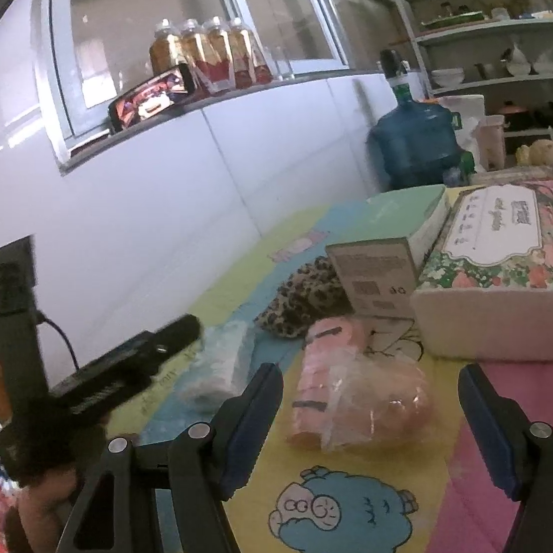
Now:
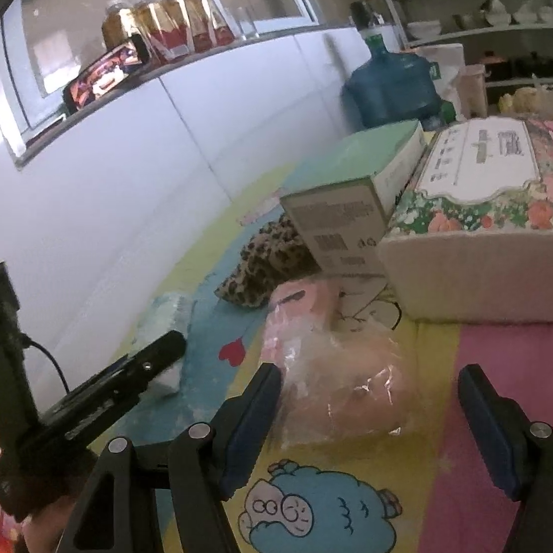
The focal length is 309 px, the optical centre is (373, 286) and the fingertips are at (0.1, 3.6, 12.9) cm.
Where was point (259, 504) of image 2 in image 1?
[290, 504]
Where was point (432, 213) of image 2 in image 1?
[455, 271]
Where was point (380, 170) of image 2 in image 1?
[414, 232]
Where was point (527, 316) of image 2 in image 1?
[525, 356]
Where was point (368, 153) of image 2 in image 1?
[402, 215]
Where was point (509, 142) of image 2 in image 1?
[520, 212]
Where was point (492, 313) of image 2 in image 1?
[498, 353]
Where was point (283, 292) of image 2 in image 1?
[321, 327]
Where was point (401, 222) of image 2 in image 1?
[431, 277]
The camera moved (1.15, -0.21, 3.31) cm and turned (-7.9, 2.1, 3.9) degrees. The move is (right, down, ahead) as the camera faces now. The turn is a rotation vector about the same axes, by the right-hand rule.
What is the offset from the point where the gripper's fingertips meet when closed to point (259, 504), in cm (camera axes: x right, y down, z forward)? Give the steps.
Same point in image 1: (290, 504)
Lens distortion: too large to triangulate
Depth by eye ≈ 10.9 cm
Right of the camera ≈ -5.3 cm
Down from the camera ≈ 10.1 cm
Offset = (right, down, depth) − fingertips = (-5.3, 10.1, 10.9) − (0.1, 3.6, 12.9) = (-5.4, 6.5, -2.0) cm
Would closing now pinch that exact spot? no
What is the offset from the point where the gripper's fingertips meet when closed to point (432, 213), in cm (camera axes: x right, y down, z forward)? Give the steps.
Same point in image 1: (455, 271)
Lens distortion: too large to triangulate
Depth by eye ≈ 11.5 cm
Right of the camera = (x − centre x) × depth ÷ focal length = (432 − 373) × 11.5 ÷ 309 = 2.2 cm
Down from the camera = (y − centre y) × depth ÷ focal length = (213 − 286) × 11.5 ÷ 309 = -2.7 cm
Offset = (right, down, depth) − fingertips = (2.2, -2.7, 11.5) − (0.1, 3.6, 12.9) = (2.1, -6.3, -1.4) cm
Would closing now pinch that exact spot? no
